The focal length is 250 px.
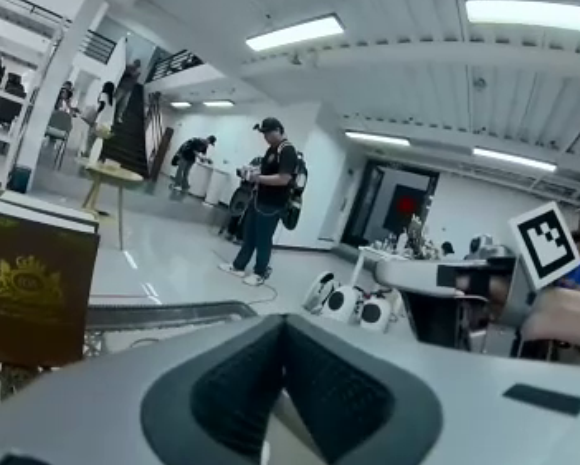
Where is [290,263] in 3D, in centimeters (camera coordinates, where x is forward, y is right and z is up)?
(379.5, 0.0, -47.8)

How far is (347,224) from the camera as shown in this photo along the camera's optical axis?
5.207 metres

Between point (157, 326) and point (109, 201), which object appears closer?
point (157, 326)

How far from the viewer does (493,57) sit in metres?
1.470

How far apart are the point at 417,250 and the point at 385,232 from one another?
68.0cm

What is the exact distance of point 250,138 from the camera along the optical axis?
14.537ft

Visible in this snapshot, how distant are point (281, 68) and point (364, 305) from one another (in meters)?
3.083

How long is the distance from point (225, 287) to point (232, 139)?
130.99 inches

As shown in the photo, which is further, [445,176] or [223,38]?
[445,176]

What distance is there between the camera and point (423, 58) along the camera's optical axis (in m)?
1.868

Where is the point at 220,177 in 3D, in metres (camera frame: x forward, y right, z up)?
(4.591, -1.337, 1.032)

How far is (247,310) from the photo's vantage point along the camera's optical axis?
2.298ft

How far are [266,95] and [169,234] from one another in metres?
2.906

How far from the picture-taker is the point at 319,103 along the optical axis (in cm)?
392.5

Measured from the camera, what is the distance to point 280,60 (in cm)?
292.7

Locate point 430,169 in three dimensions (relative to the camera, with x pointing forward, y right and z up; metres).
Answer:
(4.418, 2.758, 1.159)

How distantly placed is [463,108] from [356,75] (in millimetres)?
1504

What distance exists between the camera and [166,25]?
7.921ft

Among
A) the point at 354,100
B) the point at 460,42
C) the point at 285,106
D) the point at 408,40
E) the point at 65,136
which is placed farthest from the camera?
the point at 285,106

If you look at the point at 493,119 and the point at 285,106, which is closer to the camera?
the point at 493,119

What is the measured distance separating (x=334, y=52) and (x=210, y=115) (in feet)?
10.888

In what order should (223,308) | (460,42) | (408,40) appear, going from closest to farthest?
(223,308), (460,42), (408,40)

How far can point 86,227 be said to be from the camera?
0.263 metres
